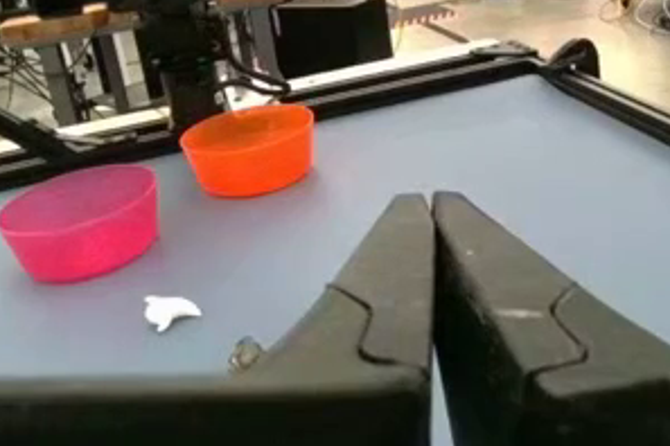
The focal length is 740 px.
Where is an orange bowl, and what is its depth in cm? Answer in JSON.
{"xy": [247, 154], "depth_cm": 58.6}
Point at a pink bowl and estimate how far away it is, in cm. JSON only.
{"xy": [84, 199], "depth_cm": 59.1}
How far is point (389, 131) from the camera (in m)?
0.684
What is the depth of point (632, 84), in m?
3.228
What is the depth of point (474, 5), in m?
4.994
